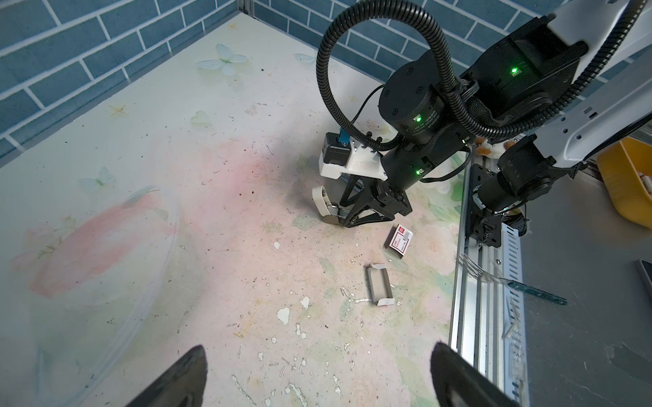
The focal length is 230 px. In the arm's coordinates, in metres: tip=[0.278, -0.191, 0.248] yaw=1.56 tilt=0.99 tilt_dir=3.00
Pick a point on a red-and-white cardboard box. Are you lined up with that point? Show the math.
Red-and-white cardboard box: at (399, 241)
Spot straight below the gripper: (279, 358)
Gap right in the picture ≈ 0.197 m
Gap up in the picture ≈ 0.164 m
Picture right, in the arm's axes = (cos(yaw), sin(yaw)) = (cos(1.56), sin(1.56)) = (0.011, 1.000)
Picture up, in the arm's axes = (-sin(yaw), cos(yaw)) = (-1.000, 0.011)
Move = gap right × picture right + gap up × picture up = 0.197 × (0.011, 1.000) + 0.164 × (-1.000, 0.011) = (-0.162, 0.199) m
Goal = tip + move = (0.278, -0.191) + (-0.162, 0.199) = (0.116, 0.008) m
Distance to move = √((-0.162)² + 0.199²) = 0.257 m
Lined up (within 0.02 m)? 0.257 ≥ 0.02, so no
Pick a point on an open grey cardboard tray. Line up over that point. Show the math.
Open grey cardboard tray: at (379, 287)
Spot straight below the gripper: (279, 358)
Gap right in the picture ≈ 0.153 m
Gap up in the picture ≈ 0.091 m
Picture right, in the arm's axes = (cos(yaw), sin(yaw)) = (cos(1.56), sin(1.56)) = (0.011, 1.000)
Picture up, in the arm's axes = (-sin(yaw), cos(yaw)) = (-1.000, 0.011)
Move = gap right × picture right + gap up × picture up = 0.153 × (0.011, 1.000) + 0.091 × (-1.000, 0.011) = (-0.089, 0.154) m
Goal = tip + move = (0.278, -0.191) + (-0.089, 0.154) = (0.189, -0.037) m
Distance to move = √((-0.089)² + 0.154²) = 0.178 m
Lined up already (within 0.02 m)? 0.178 ≥ 0.02, so no
